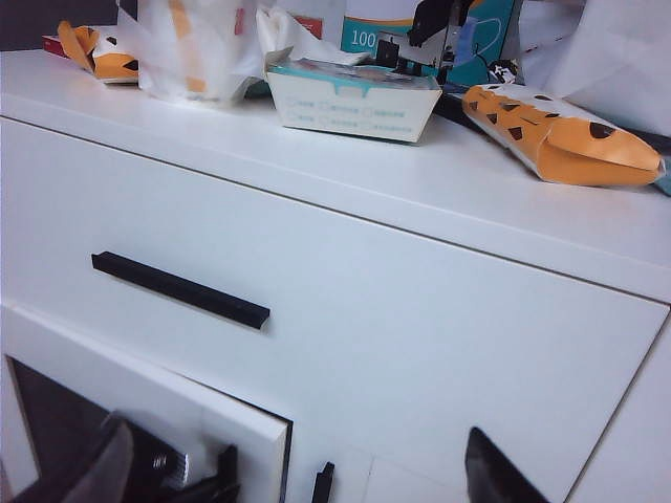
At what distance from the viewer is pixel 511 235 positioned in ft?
0.832

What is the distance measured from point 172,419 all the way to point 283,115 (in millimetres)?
289

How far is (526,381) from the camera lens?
11.28 inches

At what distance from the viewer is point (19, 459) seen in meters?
0.596

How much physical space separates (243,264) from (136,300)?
11.8cm

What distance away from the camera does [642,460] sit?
0.915 ft

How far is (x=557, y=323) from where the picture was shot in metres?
0.264

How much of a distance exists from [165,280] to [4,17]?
33.79 inches

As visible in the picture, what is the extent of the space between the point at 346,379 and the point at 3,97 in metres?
0.333

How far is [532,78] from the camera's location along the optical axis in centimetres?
44.9

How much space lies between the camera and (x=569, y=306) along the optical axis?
0.257 meters

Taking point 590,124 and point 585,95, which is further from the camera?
point 585,95

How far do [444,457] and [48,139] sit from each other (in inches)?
14.42

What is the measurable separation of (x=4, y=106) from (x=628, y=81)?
0.482m

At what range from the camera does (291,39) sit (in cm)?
53.2

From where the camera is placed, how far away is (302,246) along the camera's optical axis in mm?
308

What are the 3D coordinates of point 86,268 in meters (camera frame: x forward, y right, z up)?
(0.396, -0.211, -0.016)

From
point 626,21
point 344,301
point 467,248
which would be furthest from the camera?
point 626,21

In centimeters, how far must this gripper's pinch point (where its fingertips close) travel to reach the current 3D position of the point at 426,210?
18.9

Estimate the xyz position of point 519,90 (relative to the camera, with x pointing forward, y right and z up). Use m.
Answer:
(0.368, 0.137, 0.122)

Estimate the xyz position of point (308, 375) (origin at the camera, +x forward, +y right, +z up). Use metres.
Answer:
(0.352, -0.024, -0.093)

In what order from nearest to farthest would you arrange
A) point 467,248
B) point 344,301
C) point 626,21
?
point 467,248 → point 344,301 → point 626,21

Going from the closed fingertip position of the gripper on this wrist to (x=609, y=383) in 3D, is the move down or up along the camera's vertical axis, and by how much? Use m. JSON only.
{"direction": "down", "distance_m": 0.037}

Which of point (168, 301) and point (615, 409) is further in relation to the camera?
point (168, 301)

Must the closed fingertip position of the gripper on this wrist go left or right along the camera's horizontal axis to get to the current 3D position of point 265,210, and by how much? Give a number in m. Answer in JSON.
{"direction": "left", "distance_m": 0.040}

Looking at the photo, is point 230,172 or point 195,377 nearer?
point 230,172

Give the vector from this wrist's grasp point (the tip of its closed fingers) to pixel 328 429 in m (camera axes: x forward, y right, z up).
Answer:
(0.272, -0.001, -0.101)
